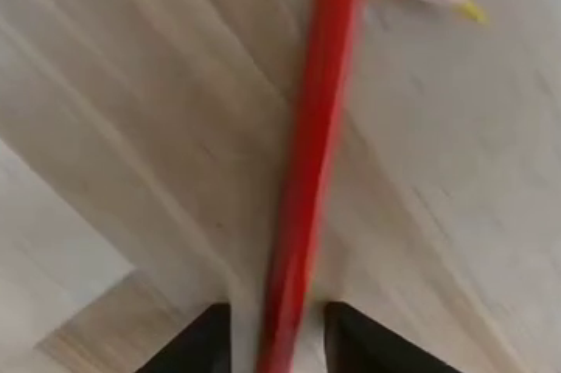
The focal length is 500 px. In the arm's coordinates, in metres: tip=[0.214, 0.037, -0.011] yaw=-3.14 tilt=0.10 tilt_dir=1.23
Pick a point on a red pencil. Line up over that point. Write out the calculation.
Red pencil: pixel (299, 190)
Where the gripper would land: (287, 322)
Gap right in the image ≈ 0.000 m
Gap up in the image ≈ 0.031 m
Image right, in the arm's axes = (cos(yaw), sin(yaw)) = (cos(-3.14), sin(-3.14)) = (-1.000, -0.002)
Image up, in the arm's axes = (-sin(yaw), cos(yaw)) = (0.002, -1.000)
Move = gap right * image right + gap up * image up = 0.000 * (-1.000, -0.002) + 0.031 * (0.002, -1.000) = (0.000, -0.031) m
Target = tip + move = (0.214, 0.037) + (0.000, -0.031) = (0.214, 0.006) m
Length of the move = sqrt(0.000^2 + (-0.031)^2) = 0.031 m
Lined up already (within 0.02 m)? 0.031 >= 0.02, so no
